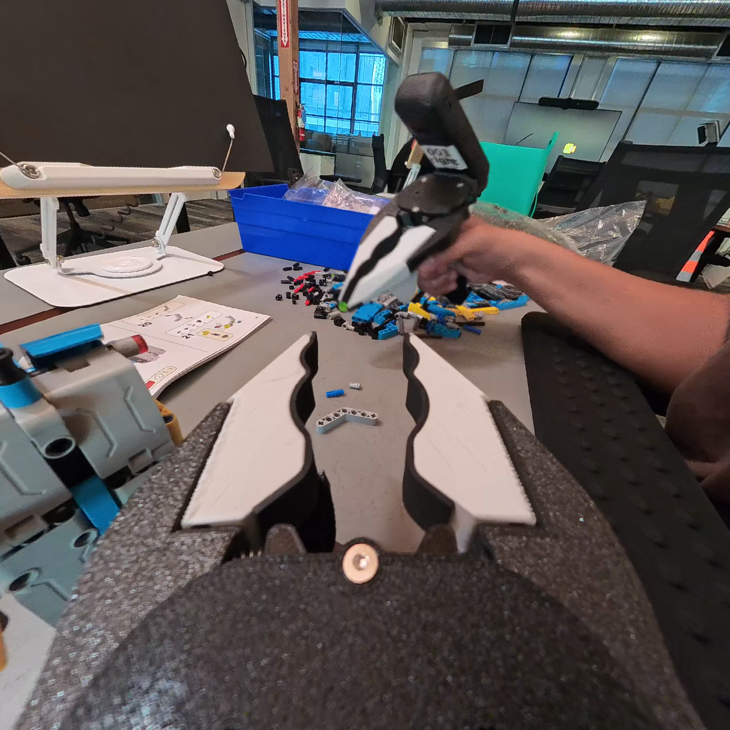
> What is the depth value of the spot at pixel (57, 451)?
I'd estimate 3.6 in.
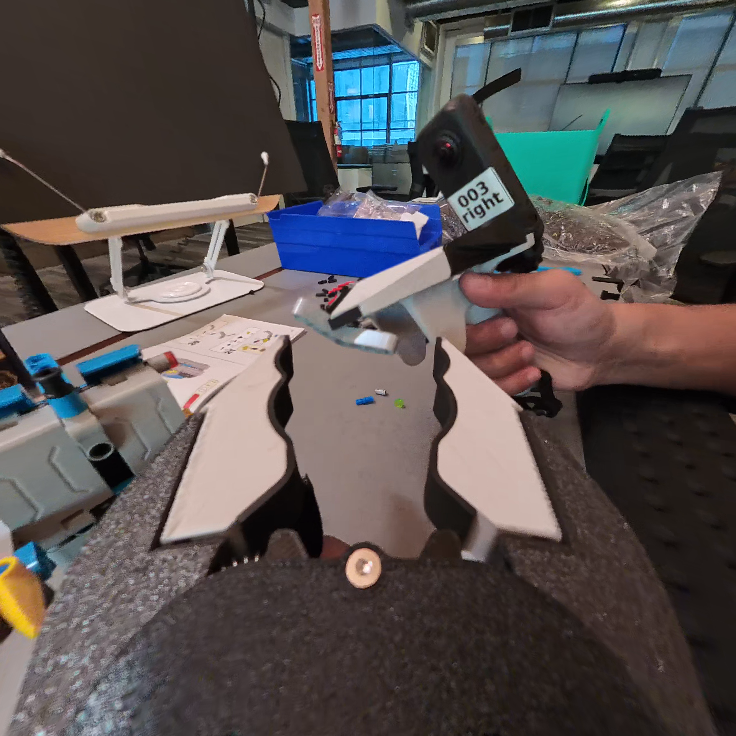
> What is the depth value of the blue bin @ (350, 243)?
I'd estimate 21.1 in.
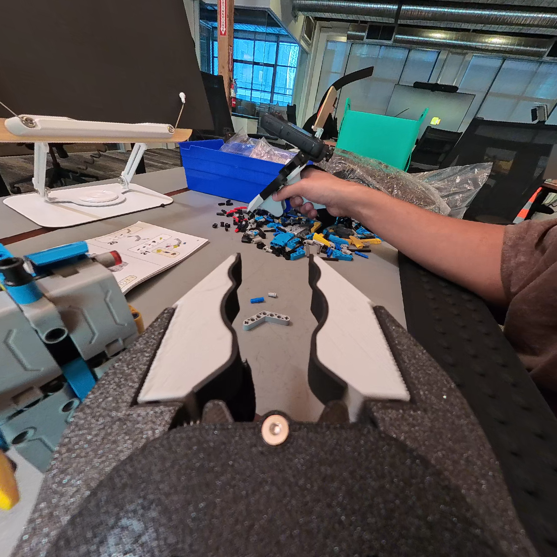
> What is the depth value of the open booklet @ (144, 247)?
I'd estimate 13.0 in.
